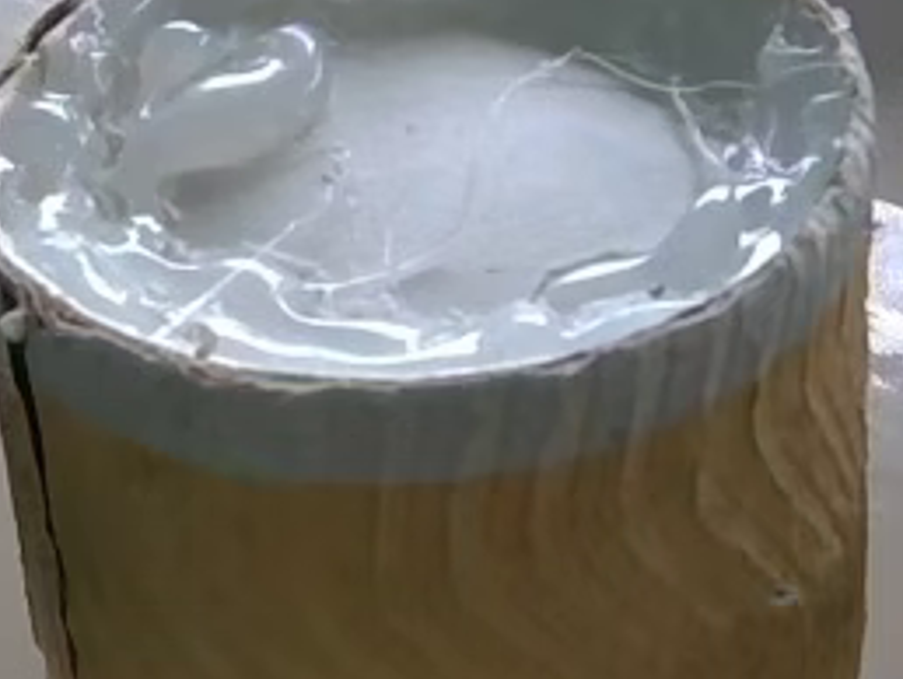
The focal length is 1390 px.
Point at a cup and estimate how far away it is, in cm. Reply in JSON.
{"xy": [439, 526], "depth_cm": 7.1}
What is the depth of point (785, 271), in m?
0.072
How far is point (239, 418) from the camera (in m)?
0.070
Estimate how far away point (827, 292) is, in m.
0.075
